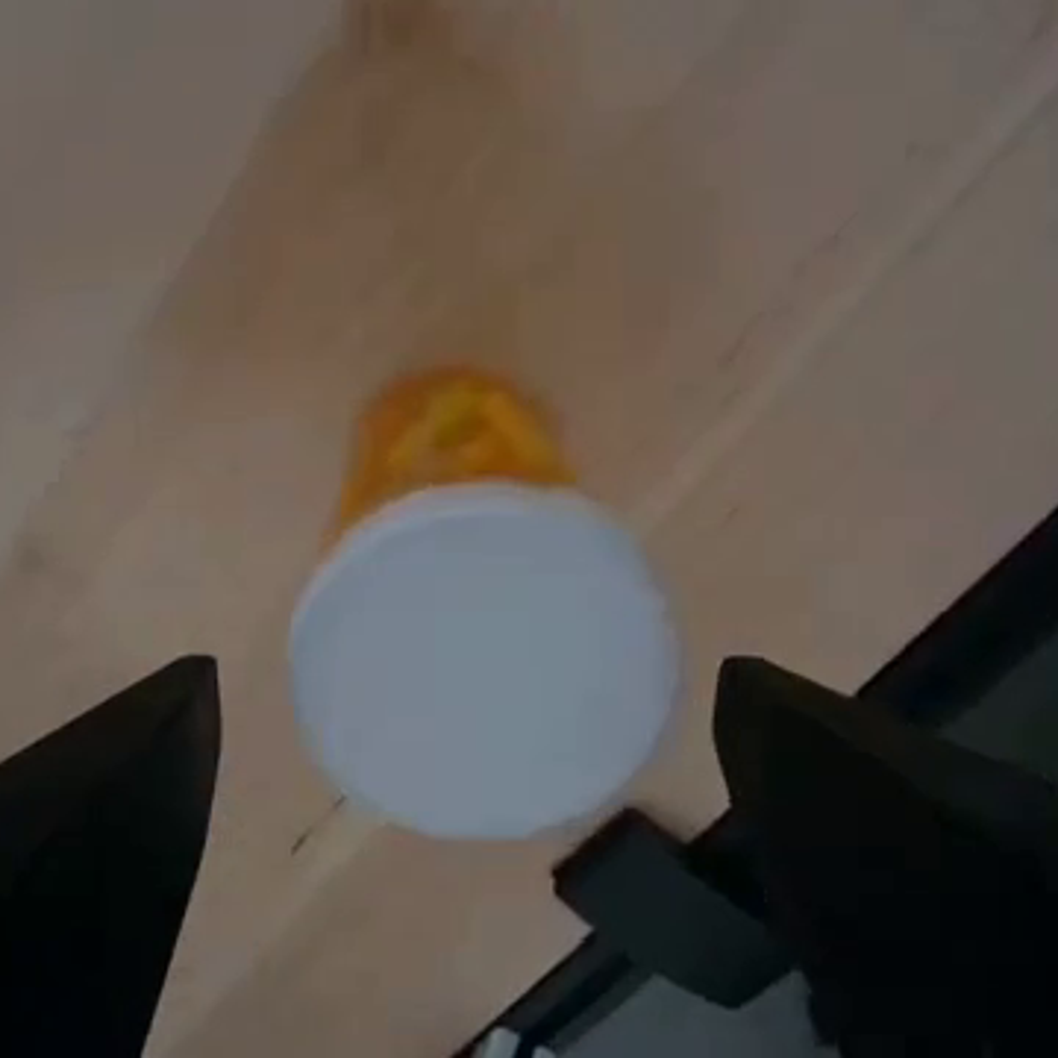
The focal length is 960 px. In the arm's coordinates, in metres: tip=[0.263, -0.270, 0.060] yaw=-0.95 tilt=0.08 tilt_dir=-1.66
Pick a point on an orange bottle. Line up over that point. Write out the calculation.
Orange bottle: at (462, 630)
Where the gripper would land: (478, 692)
Gap right in the picture ≈ -0.002 m
Gap up in the picture ≈ 0.008 m
Picture right, in the arm's axes = (cos(yaw), sin(yaw)) = (cos(-0.95), sin(-0.95)) = (0.582, -0.813)
Picture up, in the arm's axes = (-sin(yaw), cos(yaw)) = (0.813, 0.582)
Move = gap right × picture right + gap up × picture up = -0.002 × (0.582, -0.813) + 0.008 × (0.813, 0.582) = (0.005, 0.006) m
Goal = tip + move = (0.263, -0.270) + (0.005, 0.006) = (0.268, -0.264) m
Distance to move = √(0.005² + 0.006²) = 0.008 m
Lined up before moving (within 0.02 m)? 0.008 < 0.02, so yes
